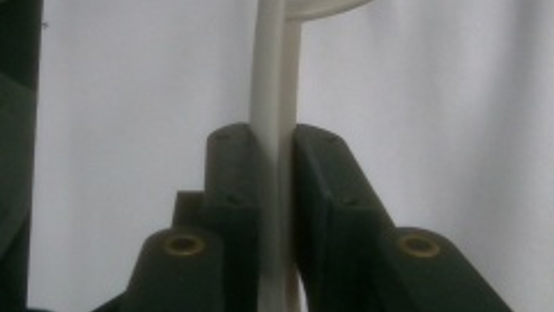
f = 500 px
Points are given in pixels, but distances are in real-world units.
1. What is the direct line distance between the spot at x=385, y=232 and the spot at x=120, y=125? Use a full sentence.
The Euclidean distance from the spot at x=385, y=232 to the spot at x=120, y=125 measures 14.6 cm.
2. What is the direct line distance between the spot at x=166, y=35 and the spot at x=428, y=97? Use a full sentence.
The Euclidean distance from the spot at x=166, y=35 to the spot at x=428, y=97 measures 10.3 cm.
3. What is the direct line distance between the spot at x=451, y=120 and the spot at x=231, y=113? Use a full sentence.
The Euclidean distance from the spot at x=451, y=120 to the spot at x=231, y=113 measures 7.8 cm.
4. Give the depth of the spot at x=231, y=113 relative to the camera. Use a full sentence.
Measured from the camera, the spot at x=231, y=113 is 18.8 cm away.
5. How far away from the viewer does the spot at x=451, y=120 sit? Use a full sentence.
The camera is separated from the spot at x=451, y=120 by 17.8 cm.
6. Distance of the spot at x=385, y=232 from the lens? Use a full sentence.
The estimated depth of the spot at x=385, y=232 from the camera is 7.1 cm.
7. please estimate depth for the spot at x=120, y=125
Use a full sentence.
The camera depth at the spot at x=120, y=125 is 19.3 cm.
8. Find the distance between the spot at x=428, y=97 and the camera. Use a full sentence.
In camera coordinates, the spot at x=428, y=97 has a depth of 18.1 cm.
